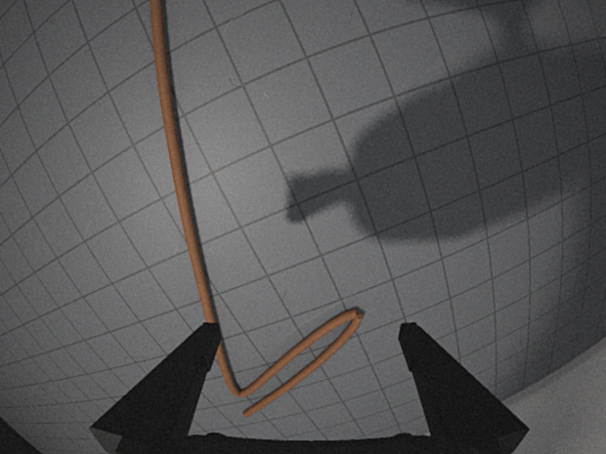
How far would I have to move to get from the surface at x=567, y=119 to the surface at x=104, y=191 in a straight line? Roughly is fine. Best guess: 0.31 meters.
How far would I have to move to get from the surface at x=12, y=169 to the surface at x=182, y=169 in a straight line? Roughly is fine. Best guess: 0.14 meters.
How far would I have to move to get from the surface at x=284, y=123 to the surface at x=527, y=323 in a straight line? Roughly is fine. Best guess: 0.26 meters.
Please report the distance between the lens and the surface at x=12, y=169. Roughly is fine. Close to 0.17 meters.
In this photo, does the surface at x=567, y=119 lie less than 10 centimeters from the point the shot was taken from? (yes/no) no
